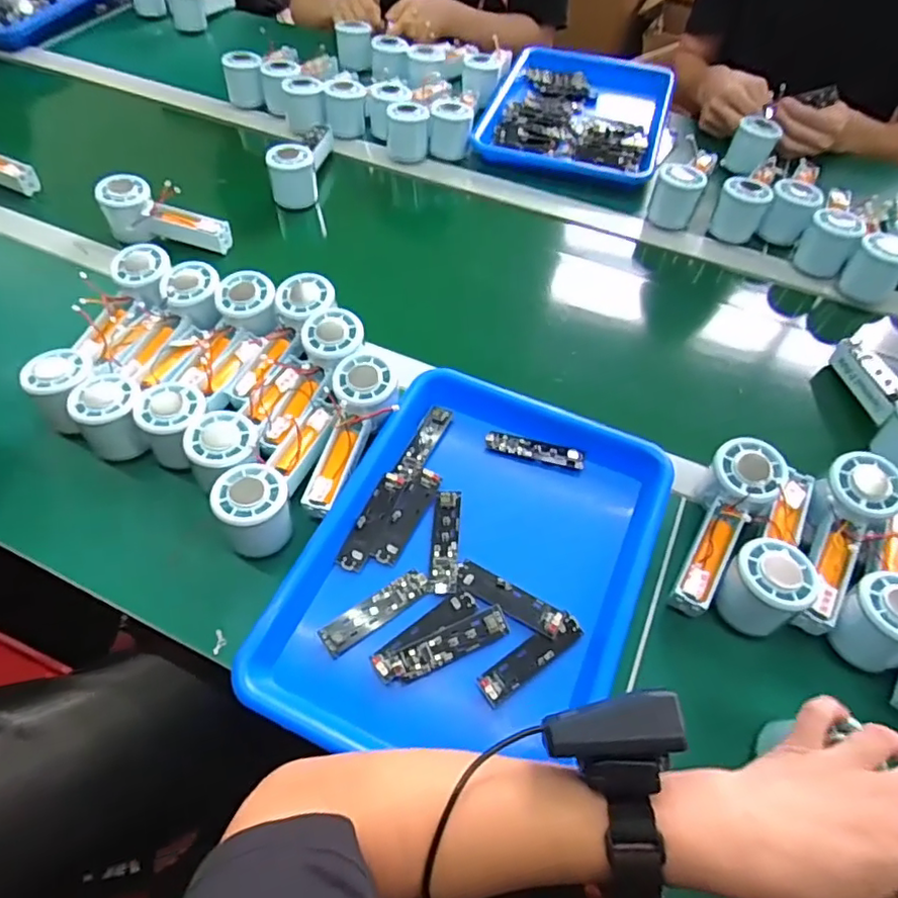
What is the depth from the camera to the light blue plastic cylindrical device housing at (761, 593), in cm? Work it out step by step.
Edge pixels: (796, 548), (735, 631)
Physical size across the line of sight ≈ 8.1 cm
Size in pixels = √((796 - 735)² + (631 - 548)²) = 103 px
Focal length ≈ 600 px
Distance from the camera = focal length · physical size / size in pixels = 600 · 8.1 / 103 = 47.2 cm
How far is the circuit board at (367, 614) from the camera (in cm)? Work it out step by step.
Edge pixels: (324, 646), (425, 576)
Physical size across the line of sight ≈ 9.8 cm
Size in pixels = √((425 - 324)² + (646 - 576)²) = 123 px
Distance from the camera = focal length · physical size / size in pixels = 600 · 9.8 / 123 = 47.8 cm
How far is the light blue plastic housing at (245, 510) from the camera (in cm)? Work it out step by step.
Edge pixels: (250, 463), (250, 558)
Physical size across the line of sight ≈ 7.9 cm
Size in pixels = 558 - 463 = 95 px
Distance from the camera = focal length · physical size / size in pixels = 600 · 7.9 / 95 = 49.9 cm
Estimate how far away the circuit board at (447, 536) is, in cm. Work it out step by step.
Edge pixels: (447, 491), (442, 594)
Physical size across the line of sight ≈ 8.7 cm
Size in pixels = √((447 - 442)² + (594 - 491)²) = 103 px
Distance from the camera = focal length · physical size / size in pixels = 600 · 8.7 / 103 = 50.7 cm
